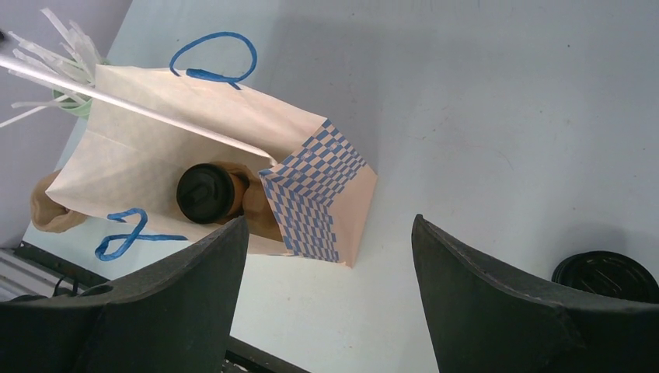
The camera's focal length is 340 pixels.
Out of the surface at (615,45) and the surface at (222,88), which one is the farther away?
surface at (615,45)

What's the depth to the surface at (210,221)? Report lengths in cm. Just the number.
48.2

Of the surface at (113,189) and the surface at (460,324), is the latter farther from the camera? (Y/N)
N

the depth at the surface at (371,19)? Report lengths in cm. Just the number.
61.3

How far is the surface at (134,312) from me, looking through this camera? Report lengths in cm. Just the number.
6.3

